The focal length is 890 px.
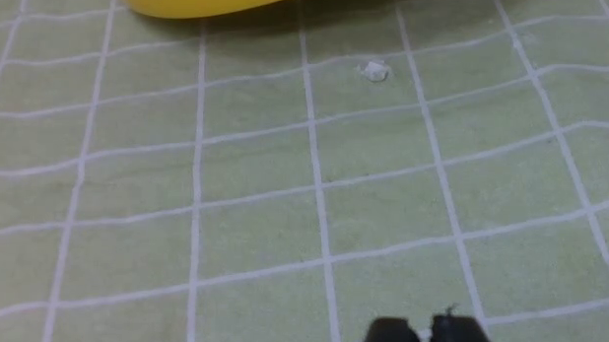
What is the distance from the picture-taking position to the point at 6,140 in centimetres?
40.1

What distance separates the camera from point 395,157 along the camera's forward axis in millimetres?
350

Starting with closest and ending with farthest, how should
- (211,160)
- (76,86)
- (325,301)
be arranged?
(325,301) < (211,160) < (76,86)

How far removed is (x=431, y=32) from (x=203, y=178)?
129 millimetres

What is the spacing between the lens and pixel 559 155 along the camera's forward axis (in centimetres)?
33.3

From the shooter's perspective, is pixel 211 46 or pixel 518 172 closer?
pixel 518 172

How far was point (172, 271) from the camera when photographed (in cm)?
32.7

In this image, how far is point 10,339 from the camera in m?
0.32

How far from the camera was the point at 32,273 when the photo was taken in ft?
1.11

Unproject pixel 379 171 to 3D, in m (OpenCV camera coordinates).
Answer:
(0.029, 0.000, 0.346)

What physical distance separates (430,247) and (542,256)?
0.04m

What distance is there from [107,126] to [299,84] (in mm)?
84

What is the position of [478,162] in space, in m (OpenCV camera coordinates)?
(0.067, -0.003, 0.339)

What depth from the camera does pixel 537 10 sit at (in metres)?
0.41

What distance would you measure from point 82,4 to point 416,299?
271 mm

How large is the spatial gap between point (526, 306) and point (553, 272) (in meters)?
0.02

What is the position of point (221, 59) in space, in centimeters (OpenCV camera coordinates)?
(-3.8, -5.2, 42.2)

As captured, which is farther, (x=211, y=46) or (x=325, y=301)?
(x=211, y=46)

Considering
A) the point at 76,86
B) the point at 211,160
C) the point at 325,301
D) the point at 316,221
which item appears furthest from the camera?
the point at 76,86

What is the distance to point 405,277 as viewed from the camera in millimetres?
304

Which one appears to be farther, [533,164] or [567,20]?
[567,20]

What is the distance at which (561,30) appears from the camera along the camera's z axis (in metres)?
0.39

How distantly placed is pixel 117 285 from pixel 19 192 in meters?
0.07
